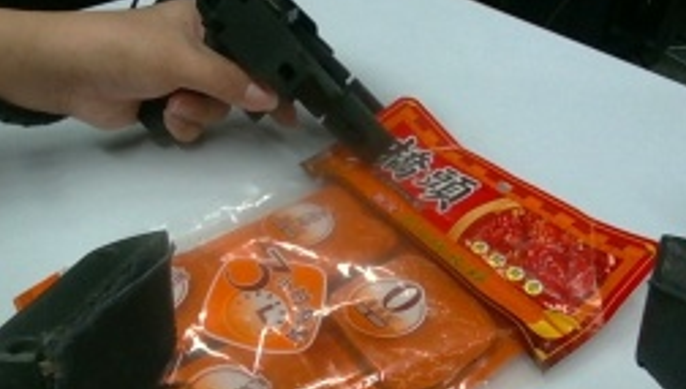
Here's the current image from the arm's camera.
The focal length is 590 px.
[request] Depth estimate for the pack at <303, 363>, please. Report lengths in m. Number only.
[reply] 0.233
[request] The spot at pixel <605, 216> and the spot at pixel <273, 235>: which is further from the camera?
[reply] spot at pixel <605, 216>
[request] What is the distance between the camera and the spot at pixel <600, 374>? Report lengths in m. Number only.
[reply] 0.253
[request] Of the two, the spot at pixel <80, 36> and the spot at pixel <314, 360>, which is closest to the camera?
[reply] spot at pixel <314, 360>
[request] What distance separates the spot at pixel <496, 371> from the camera? Report lengths in m. Number only.
[reply] 0.252
[request] The spot at pixel <4, 300> is how far from the camera? Report lengths in m. Number only.
[reply] 0.288
